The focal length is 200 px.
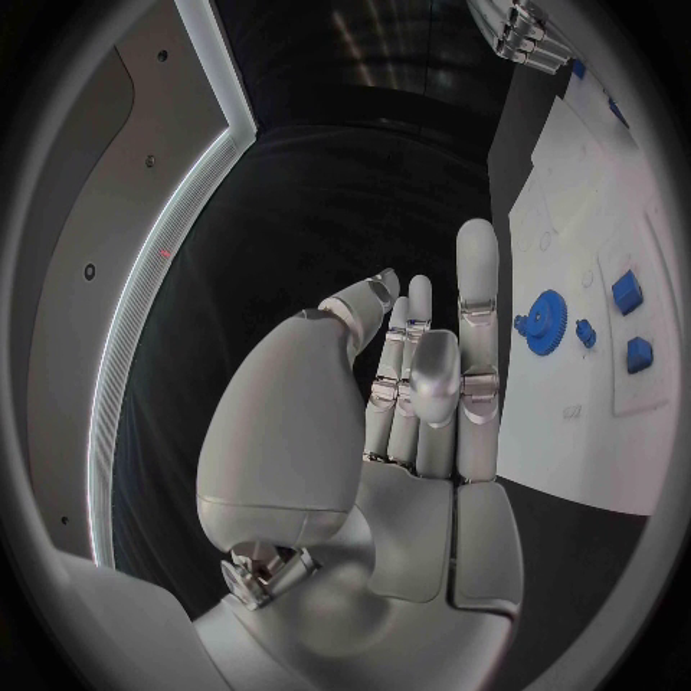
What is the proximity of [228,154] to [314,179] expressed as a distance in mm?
924

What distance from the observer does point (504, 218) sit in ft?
0.986

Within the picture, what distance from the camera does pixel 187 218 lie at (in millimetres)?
964

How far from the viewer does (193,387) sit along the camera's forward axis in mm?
672

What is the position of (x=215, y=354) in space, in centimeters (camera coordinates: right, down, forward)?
(-53.3, 2.6, 68.2)

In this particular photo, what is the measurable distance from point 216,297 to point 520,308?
3.309 feet

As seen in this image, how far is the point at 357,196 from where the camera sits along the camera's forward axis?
70.7 centimetres

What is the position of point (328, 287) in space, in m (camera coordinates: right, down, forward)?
(-0.065, -0.156, 0.633)

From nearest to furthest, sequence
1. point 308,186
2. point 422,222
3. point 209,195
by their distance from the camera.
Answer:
point 422,222
point 308,186
point 209,195

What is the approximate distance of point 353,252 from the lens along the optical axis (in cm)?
64.5

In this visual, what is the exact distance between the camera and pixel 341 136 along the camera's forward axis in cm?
86.0

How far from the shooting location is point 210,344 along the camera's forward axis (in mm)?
699

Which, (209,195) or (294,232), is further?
(209,195)

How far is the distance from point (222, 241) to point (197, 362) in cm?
52.2

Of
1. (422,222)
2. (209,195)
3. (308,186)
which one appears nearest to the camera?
(422,222)

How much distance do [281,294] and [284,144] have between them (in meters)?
0.976

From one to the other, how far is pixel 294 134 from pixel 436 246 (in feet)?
3.848

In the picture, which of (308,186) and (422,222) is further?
(308,186)

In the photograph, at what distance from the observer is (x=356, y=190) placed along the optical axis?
2.355 feet

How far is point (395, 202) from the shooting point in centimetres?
66.0

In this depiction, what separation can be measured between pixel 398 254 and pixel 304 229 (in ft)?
1.256

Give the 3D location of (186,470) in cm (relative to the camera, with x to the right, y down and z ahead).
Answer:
(-67.7, 41.3, 59.2)

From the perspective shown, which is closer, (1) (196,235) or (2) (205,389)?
(2) (205,389)
